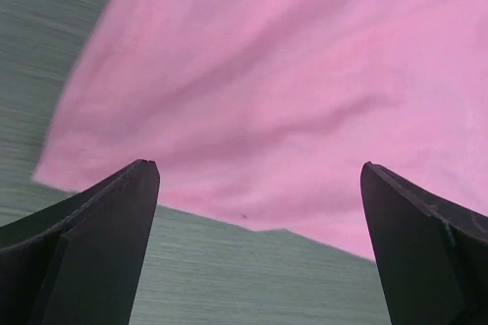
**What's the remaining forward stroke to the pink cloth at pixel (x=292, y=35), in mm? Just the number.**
145

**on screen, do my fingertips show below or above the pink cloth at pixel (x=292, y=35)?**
below

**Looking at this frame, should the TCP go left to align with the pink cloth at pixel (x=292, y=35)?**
no

